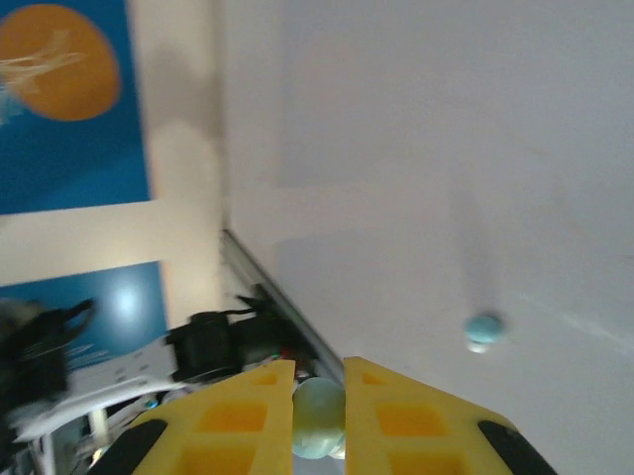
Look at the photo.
closer: point x=475, y=240 or the earbud @ x=317, y=416 - The earbud @ x=317, y=416.
point x=475, y=34 depth value - 0.22m.
point x=308, y=241 vs point x=405, y=237 closest - Point x=405, y=237.
range to point x=365, y=171 - 0.33m.
camera proximity point x=560, y=29 vs point x=369, y=414 - Point x=369, y=414.
the earbud @ x=317, y=416 to point x=560, y=29 dist - 0.20m.
point x=475, y=240 distance from point x=369, y=414 - 0.20m.
